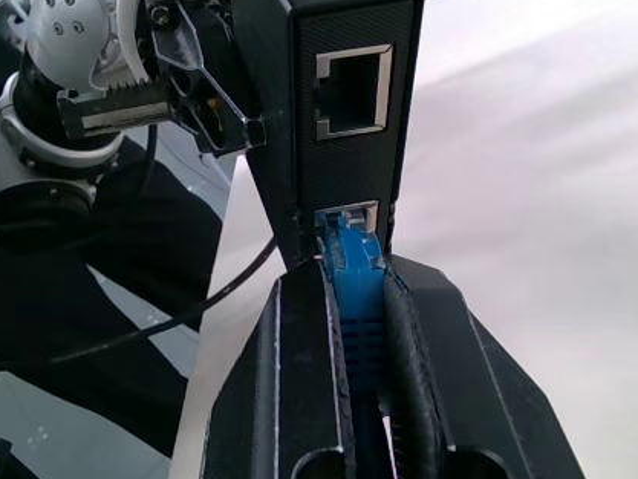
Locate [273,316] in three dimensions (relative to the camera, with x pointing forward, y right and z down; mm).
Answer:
(75, -6, 10)

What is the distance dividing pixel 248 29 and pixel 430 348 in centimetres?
6.9

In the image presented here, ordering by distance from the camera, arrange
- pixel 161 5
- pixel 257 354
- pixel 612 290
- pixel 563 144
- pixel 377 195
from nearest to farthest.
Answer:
pixel 257 354 → pixel 377 195 → pixel 161 5 → pixel 612 290 → pixel 563 144

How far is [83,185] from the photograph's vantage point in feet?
1.090

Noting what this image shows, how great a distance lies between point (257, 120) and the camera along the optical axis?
112 millimetres

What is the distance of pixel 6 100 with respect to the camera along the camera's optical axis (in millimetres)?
311

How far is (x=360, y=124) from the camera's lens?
94 mm

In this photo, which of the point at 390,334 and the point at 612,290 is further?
the point at 612,290

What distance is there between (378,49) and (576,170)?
24.3 cm

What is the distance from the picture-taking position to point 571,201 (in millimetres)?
285

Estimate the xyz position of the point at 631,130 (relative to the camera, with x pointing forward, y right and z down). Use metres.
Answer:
(0.301, 0.154, -0.054)

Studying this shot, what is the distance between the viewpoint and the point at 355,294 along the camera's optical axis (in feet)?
0.283

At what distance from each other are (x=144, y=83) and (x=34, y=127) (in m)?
0.149

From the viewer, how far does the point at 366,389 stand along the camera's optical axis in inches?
3.31

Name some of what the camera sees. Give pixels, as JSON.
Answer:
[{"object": "blue ethernet cable", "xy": [354, 285]}]

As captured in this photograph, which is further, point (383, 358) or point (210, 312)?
point (210, 312)

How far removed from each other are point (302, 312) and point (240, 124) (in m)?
0.051

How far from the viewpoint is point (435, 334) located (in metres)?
0.071
